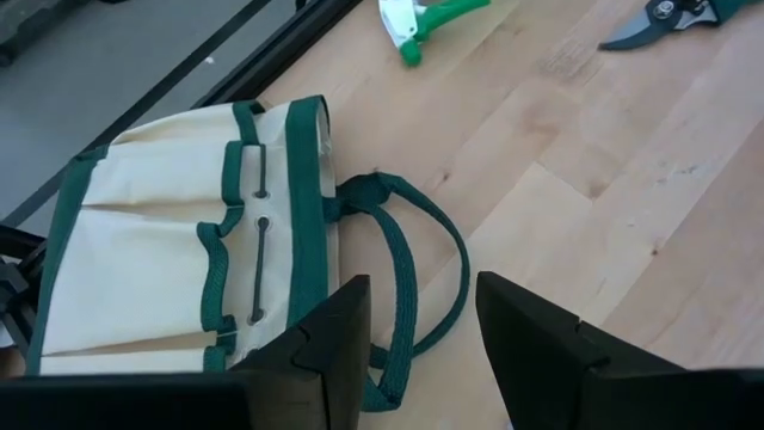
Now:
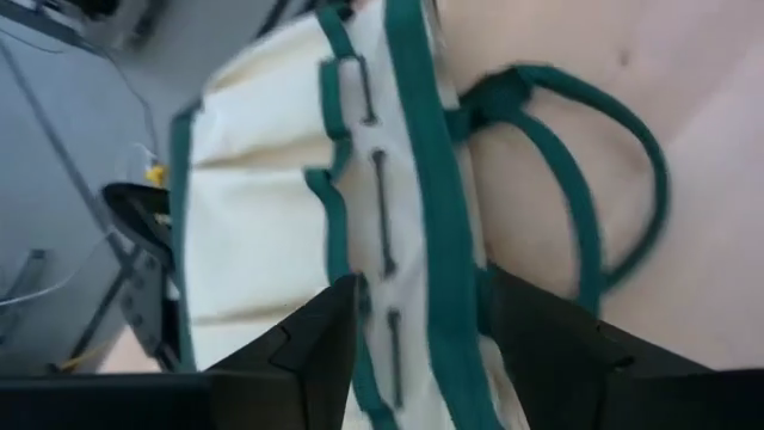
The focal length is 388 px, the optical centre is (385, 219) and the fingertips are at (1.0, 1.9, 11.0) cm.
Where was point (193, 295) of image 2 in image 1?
[51, 326]
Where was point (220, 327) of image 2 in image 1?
[77, 357]
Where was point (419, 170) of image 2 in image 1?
[294, 239]
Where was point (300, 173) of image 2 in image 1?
[193, 226]
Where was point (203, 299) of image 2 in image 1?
[62, 330]
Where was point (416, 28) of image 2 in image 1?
[310, 133]
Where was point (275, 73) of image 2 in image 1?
[186, 142]
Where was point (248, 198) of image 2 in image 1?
[138, 240]
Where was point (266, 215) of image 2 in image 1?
[154, 256]
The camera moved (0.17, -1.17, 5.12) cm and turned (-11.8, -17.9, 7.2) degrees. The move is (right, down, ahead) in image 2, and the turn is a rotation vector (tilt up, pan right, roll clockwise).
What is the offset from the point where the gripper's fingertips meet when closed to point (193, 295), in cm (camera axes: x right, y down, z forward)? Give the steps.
Match in image 1: (51, 326)
Lens distortion: small
Without the rotation = (51, 326) rotated by (11.8, 17.9, -7.2) degrees = (237, 258)
Parallax in x = 237 - 193 = 44 px
Pixels from centre = 237 - 385 = -148 px
Depth = (focal length × move right - pixels from centre × move ahead) / parallax = (388 × 0.17 - (-148) × 5.12) / 44 = (65.96 - (-757.76)) / 44 = 823.72 / 44 = 18.7 cm
Right of the camera = (x - centre x) × depth / focal length = (193 - 385) × 18.7 / 388 = -9.3 cm
Down from the camera = (y - centre y) × depth / focal length = (295 - 219) × 18.7 / 388 = 3.7 cm
From the fingertips = (right, down, depth) - fingertips = (-9.3, 3.7, 18.7) - (1.0, 1.9, 11.0) = (-10.3, 1.8, 7.7) cm
Between the fingers? no
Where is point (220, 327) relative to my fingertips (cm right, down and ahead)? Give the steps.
Match in image 1: (77, 357)
Lens distortion: small
Without the rotation = (77, 357) rotated by (11.8, 17.9, -7.2) degrees = (260, 280)
Parallax in y = 280 - 327 = -47 px
Pixels from centre = 280 - 219 = 61 px
Depth = (focal length × move down - pixels from centre × move ahead) / parallax = (388 × (-1.17) - 61 × 5.12) / (-47) = (-453.96 - 312.32) / (-47) = -766.28 / (-47) = 16.3 cm
Right of the camera = (x - centre x) × depth / focal length = (220 - 385) × 16.3 / 388 = -6.9 cm
Down from the camera = (y - centre y) × depth / focal length = (327 - 219) × 16.3 / 388 = 4.5 cm
From the fingertips = (right, down, depth) - fingertips = (-6.9, 4.5, 16.3) - (1.0, 1.9, 11.0) = (-7.9, 2.6, 5.3) cm
Between the fingers? no
